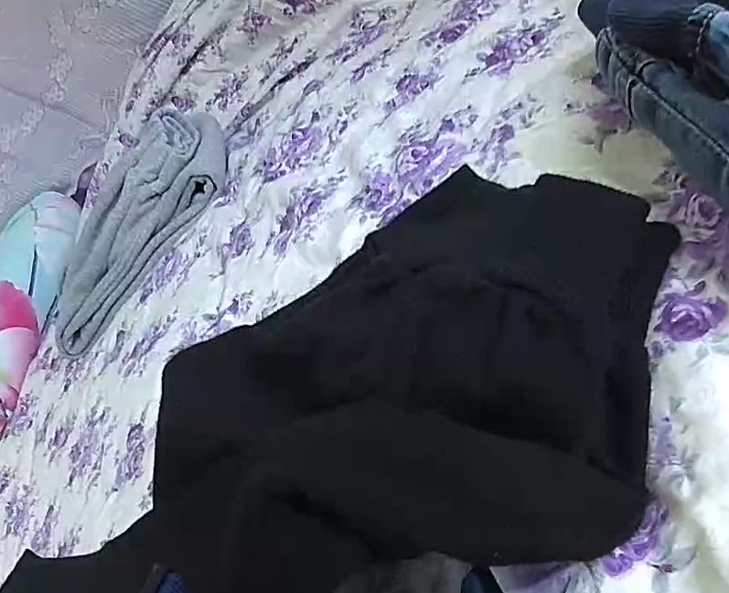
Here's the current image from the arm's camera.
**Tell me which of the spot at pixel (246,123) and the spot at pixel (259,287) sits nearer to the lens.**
the spot at pixel (259,287)

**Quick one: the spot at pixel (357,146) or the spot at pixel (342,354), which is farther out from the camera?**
the spot at pixel (357,146)

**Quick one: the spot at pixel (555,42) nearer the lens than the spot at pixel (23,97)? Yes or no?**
yes

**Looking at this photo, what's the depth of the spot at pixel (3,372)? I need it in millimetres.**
~622 mm

